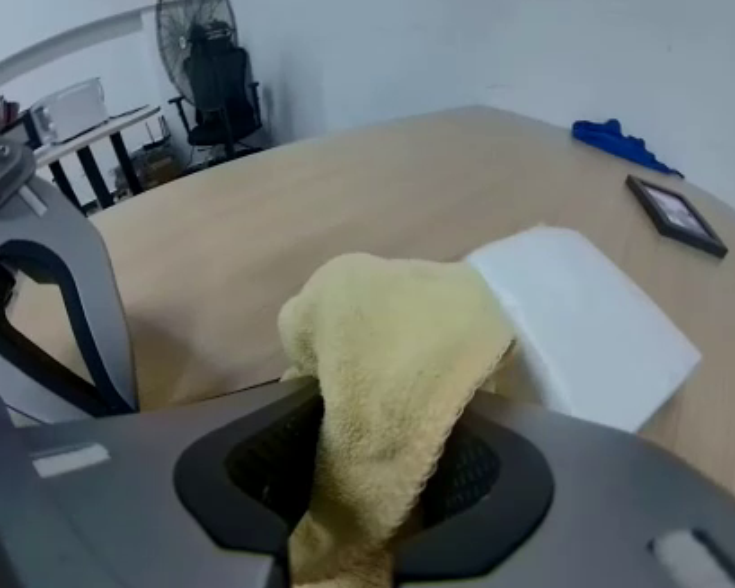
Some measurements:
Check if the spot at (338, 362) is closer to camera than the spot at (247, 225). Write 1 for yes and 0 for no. 1
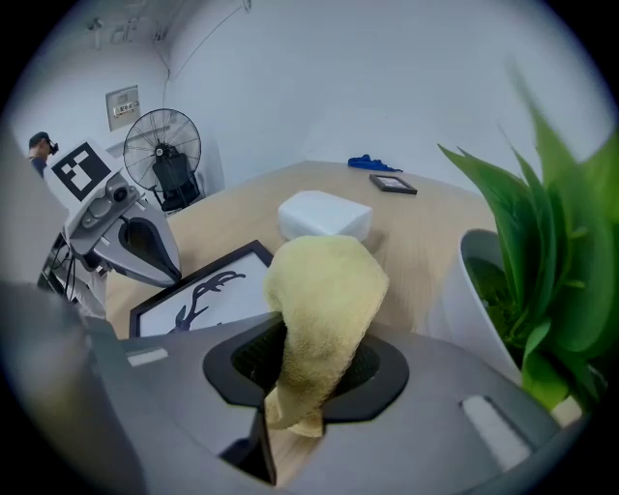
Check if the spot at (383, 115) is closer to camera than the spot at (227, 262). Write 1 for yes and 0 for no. 0
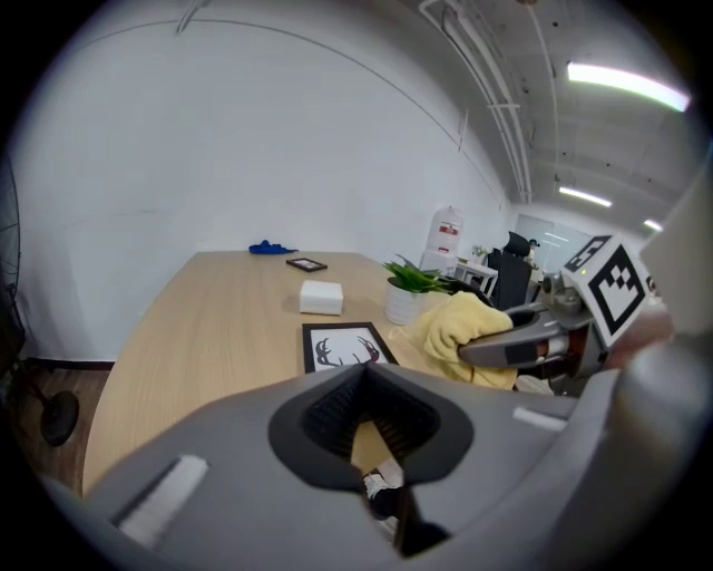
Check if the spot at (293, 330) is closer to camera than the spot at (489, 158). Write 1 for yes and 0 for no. 1
